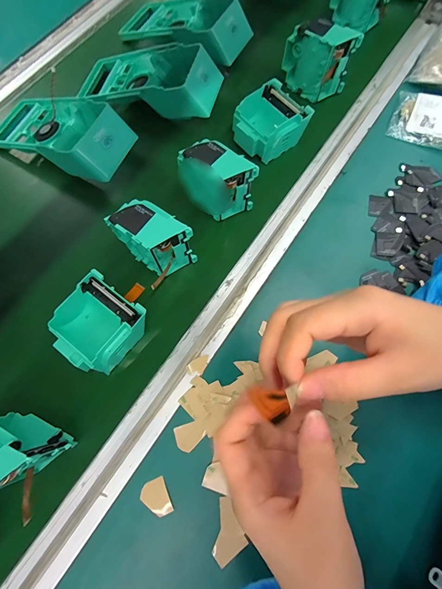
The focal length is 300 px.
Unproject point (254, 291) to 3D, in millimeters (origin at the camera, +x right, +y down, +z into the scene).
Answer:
(37, -3, 323)

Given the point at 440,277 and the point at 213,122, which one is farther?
the point at 213,122

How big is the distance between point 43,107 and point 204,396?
0.41 metres

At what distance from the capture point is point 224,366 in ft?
0.98

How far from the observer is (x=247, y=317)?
318 millimetres

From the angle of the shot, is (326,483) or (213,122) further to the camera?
(213,122)

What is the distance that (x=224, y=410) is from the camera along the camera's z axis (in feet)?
0.93

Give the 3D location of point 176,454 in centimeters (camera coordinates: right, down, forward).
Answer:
(-4.1, 14.9, 27.5)

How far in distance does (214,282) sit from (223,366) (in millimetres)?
103

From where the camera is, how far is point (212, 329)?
0.31 m

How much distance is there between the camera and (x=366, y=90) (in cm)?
40.7

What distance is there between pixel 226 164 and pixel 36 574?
15.93 inches

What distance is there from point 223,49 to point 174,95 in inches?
4.29

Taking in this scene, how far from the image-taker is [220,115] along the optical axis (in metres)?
0.41

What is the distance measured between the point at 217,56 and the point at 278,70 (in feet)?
0.28

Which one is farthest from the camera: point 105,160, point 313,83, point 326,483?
point 313,83

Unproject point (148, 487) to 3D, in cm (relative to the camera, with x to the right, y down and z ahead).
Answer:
(-6.6, 17.4, 26.6)

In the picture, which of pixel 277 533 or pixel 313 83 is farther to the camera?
pixel 313 83

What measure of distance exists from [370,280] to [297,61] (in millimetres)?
304

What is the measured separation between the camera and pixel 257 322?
315mm

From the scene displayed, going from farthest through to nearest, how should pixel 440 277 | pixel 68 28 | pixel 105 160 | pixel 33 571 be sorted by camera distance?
pixel 68 28 → pixel 105 160 → pixel 33 571 → pixel 440 277

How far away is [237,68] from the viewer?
462 millimetres

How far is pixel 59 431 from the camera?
28.3 cm
